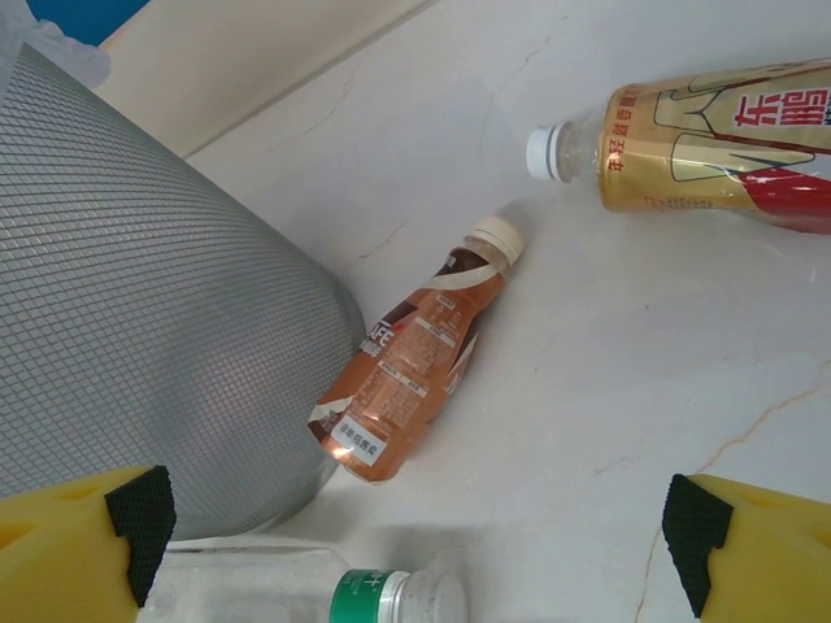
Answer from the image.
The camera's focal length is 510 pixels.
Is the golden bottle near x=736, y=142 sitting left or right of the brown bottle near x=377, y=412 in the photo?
right
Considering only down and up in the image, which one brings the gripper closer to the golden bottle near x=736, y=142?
up
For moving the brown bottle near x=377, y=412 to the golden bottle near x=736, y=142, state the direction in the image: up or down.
up
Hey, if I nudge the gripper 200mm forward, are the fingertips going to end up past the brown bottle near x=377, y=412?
Yes.
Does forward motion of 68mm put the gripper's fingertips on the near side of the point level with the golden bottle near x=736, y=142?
Yes.
